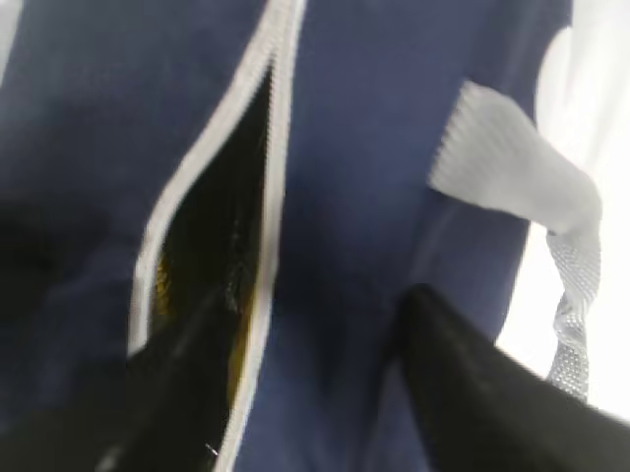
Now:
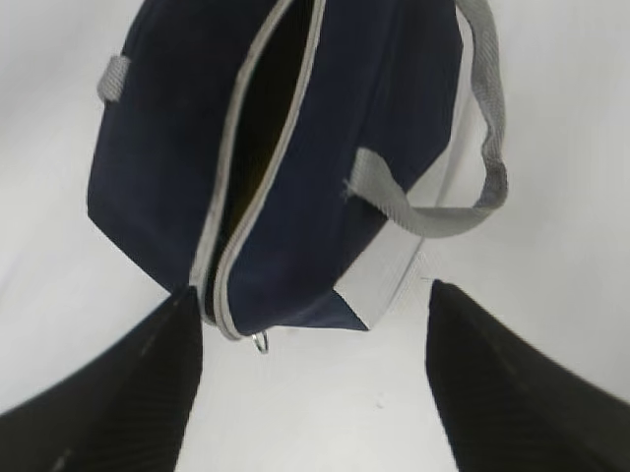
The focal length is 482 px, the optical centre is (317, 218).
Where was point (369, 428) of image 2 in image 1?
out of view
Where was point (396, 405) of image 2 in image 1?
out of view
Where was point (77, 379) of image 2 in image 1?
on the gripper
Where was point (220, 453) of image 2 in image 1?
out of view
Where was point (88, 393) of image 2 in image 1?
on the gripper
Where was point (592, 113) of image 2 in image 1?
out of view
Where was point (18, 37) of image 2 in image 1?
out of view
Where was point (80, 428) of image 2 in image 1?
on the gripper
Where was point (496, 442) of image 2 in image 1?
on the gripper
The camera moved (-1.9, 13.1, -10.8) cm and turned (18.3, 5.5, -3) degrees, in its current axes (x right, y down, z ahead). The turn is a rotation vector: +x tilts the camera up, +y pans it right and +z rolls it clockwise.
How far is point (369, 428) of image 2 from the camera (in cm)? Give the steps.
In image 1: out of view, so can't triangulate
Depth by eye ≈ 34.9 cm
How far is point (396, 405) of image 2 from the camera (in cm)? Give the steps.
In image 1: out of view, so can't triangulate
Depth by eye ≈ 34.9 cm
